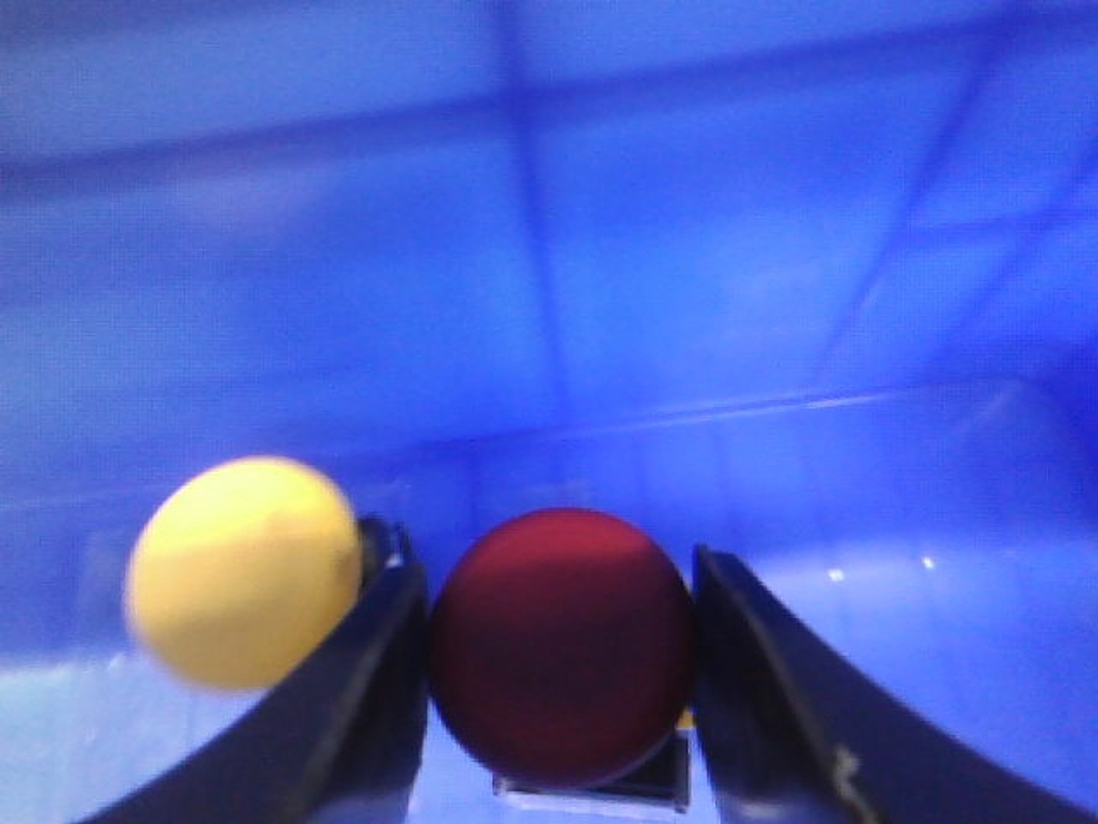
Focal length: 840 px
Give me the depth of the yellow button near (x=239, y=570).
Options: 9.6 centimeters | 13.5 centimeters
13.5 centimeters
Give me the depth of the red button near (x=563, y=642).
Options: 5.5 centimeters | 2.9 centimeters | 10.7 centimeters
10.7 centimeters
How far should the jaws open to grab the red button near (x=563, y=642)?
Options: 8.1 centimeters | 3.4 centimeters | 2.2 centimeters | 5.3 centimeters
3.4 centimeters
